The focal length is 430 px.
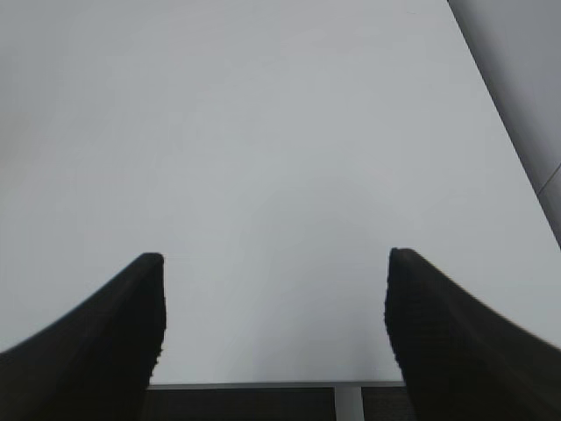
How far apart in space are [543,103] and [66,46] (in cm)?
58.7

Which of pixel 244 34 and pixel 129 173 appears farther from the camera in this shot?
pixel 244 34

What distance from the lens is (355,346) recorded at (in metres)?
0.341

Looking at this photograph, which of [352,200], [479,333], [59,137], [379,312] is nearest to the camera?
[479,333]

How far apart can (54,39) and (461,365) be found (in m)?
0.653

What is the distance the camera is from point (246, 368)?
1.086ft

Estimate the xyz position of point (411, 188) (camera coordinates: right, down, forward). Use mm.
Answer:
(129, -6, 432)

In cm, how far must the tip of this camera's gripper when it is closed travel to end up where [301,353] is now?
23.9

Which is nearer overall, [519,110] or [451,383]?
[451,383]

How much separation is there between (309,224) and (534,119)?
0.965 feet

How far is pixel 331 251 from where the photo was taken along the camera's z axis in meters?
0.390

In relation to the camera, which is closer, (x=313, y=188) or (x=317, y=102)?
(x=313, y=188)

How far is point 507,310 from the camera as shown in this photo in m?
0.359

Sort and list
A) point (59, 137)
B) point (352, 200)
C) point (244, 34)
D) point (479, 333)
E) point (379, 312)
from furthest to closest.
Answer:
1. point (244, 34)
2. point (59, 137)
3. point (352, 200)
4. point (379, 312)
5. point (479, 333)

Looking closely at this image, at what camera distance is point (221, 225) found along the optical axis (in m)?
0.406

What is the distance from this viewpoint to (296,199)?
1.389ft

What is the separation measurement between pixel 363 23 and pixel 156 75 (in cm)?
29.0

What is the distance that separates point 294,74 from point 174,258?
0.914 feet

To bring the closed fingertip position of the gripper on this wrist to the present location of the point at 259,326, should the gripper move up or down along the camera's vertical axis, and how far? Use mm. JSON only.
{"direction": "down", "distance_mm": 82}

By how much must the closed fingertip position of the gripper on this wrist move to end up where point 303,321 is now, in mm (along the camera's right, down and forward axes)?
(19, 78, 231)

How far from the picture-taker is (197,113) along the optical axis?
0.494m

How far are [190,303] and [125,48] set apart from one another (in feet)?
1.213

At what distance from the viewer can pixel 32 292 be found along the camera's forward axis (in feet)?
1.207

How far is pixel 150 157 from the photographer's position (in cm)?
45.6

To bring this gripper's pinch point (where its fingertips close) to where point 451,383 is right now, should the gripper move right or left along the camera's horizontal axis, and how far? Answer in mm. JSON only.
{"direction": "right", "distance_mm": 33}

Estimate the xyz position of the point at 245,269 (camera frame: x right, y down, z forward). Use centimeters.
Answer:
(-3.2, 6.6, 37.9)

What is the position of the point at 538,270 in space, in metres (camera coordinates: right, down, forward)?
(0.225, 0.067, 0.380)
